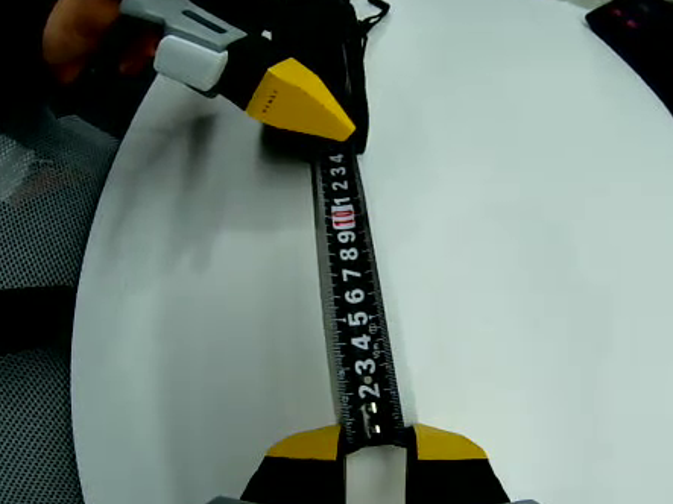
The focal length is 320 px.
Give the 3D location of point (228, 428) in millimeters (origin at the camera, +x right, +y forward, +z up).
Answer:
(-53, 128, -81)

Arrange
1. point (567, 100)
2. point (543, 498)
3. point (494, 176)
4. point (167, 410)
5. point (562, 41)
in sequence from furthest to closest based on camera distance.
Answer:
point (562, 41) > point (567, 100) > point (494, 176) > point (167, 410) > point (543, 498)

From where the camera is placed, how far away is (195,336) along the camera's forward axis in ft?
0.492

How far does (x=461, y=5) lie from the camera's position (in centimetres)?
27.2

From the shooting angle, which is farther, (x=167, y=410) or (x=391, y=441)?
(x=167, y=410)

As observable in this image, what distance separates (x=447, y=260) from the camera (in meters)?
0.148

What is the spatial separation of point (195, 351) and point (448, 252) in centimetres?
13.6

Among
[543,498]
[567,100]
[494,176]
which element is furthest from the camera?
[567,100]

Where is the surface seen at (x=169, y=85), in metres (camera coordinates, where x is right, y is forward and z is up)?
(-0.176, 0.267, 0.170)

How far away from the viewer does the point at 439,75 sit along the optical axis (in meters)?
0.209

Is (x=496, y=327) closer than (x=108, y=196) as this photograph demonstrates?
Yes

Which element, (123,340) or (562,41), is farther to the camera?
(562,41)

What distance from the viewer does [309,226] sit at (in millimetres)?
168

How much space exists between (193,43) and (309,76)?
61mm

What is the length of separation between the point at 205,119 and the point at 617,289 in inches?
11.97

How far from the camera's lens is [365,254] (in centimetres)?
13.3

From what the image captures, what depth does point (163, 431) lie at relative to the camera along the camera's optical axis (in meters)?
0.130

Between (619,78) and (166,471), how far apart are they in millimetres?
501

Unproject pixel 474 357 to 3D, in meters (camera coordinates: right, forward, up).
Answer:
(0.060, 0.127, -0.047)

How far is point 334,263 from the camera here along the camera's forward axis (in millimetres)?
132

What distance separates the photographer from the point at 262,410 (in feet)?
0.428

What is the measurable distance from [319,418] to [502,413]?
0.081 metres

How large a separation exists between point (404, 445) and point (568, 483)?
0.303 feet
